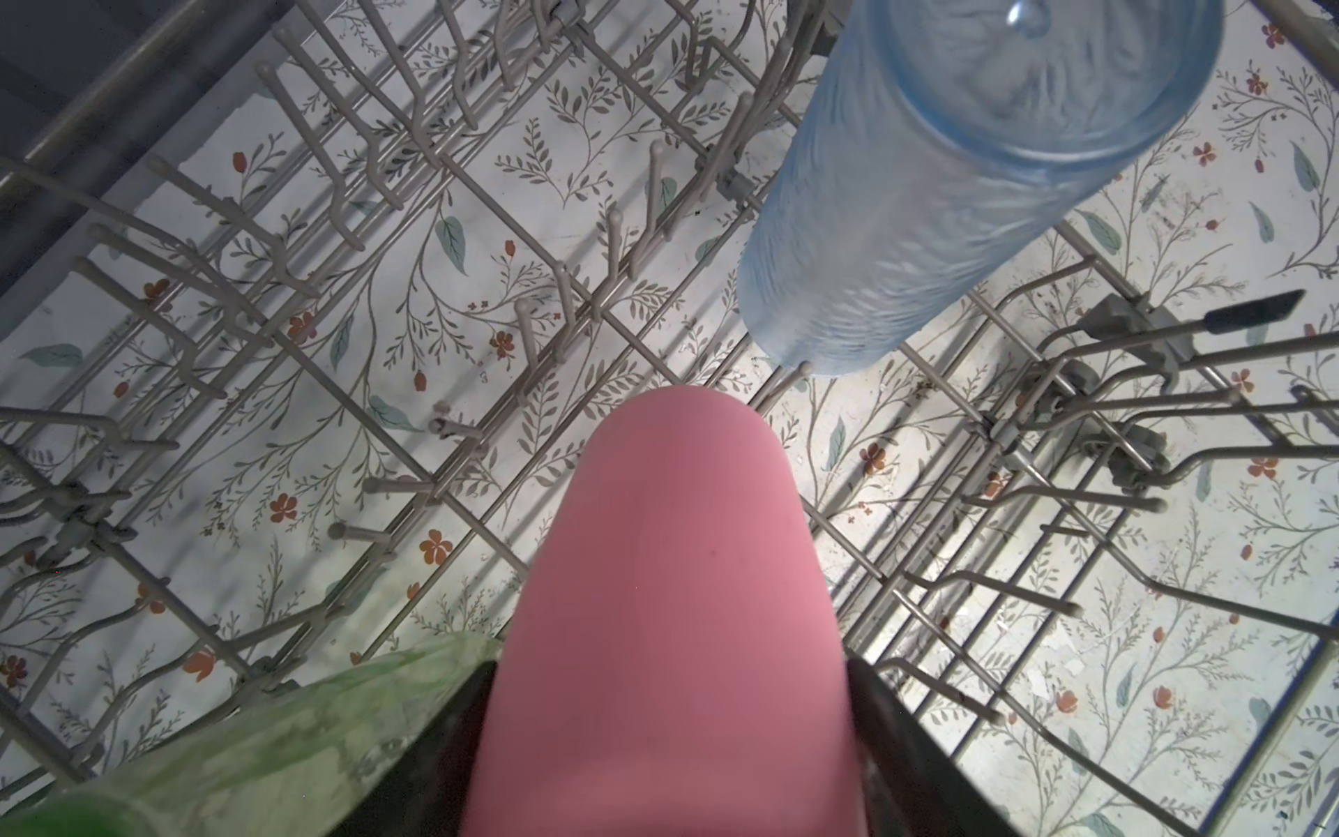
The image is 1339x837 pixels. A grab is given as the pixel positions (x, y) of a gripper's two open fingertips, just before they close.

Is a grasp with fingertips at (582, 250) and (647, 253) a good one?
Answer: Yes

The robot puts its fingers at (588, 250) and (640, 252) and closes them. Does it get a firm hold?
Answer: Yes

